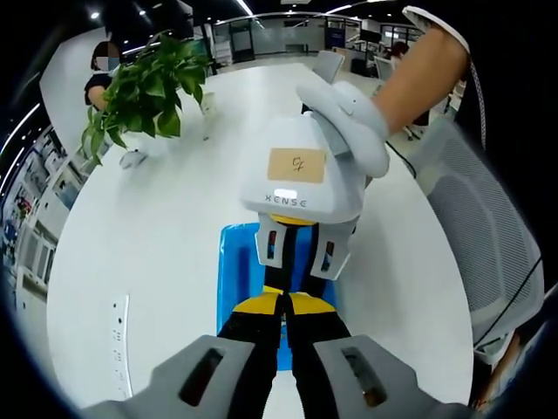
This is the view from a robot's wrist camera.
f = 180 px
- camera range to point column 177, row 117: 13 in
- point column 353, row 162 distance to camera: 3 in
- point column 405, row 147 camera distance: 63 in
- which nearer point column 235, row 216 or point column 284, row 66: point column 235, row 216
- distance from camera to point column 223, row 104: 25 in
